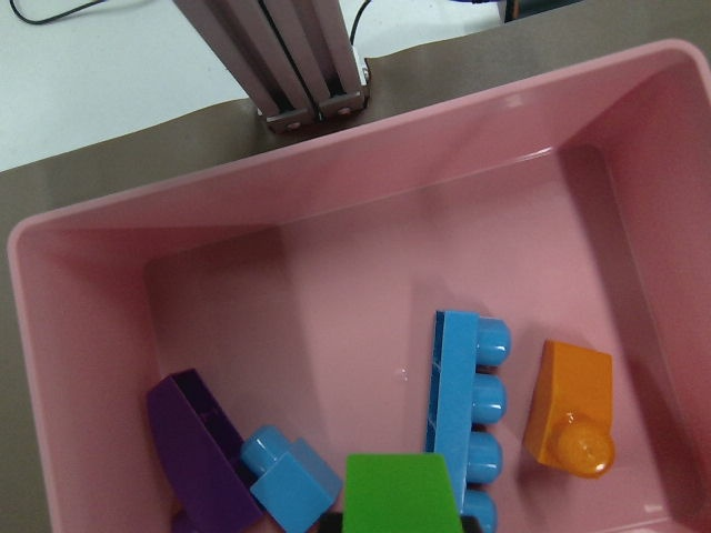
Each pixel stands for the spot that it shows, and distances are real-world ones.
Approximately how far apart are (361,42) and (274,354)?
284 mm

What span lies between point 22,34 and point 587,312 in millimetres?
570

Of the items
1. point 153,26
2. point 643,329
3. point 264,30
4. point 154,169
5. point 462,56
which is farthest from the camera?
point 153,26

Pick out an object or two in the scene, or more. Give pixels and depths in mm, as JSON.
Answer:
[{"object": "orange block", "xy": [571, 411], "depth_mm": 263}, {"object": "long light blue block", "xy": [456, 389], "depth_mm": 276}, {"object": "green block", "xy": [400, 493], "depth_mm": 135}, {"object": "small light blue block", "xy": [286, 478], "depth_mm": 282}, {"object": "purple block", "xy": [199, 449], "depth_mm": 290}]

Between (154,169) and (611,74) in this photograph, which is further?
(154,169)

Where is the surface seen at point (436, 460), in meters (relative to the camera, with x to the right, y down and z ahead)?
(0.023, 0.056, 0.148)

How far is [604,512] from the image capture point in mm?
291

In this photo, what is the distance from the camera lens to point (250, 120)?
33.9cm

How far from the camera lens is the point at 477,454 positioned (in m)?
0.273

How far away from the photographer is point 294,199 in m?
0.290

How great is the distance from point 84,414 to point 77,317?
0.051m

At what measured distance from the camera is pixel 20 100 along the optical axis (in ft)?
1.625

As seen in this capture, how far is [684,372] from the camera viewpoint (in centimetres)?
28.0

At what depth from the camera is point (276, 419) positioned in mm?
319

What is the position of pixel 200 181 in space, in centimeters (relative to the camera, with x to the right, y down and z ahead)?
(-7.2, -3.9, 23.7)

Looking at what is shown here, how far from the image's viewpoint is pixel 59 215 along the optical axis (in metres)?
0.244

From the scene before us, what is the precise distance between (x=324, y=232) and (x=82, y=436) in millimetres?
173

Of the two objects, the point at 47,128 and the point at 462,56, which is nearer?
the point at 462,56
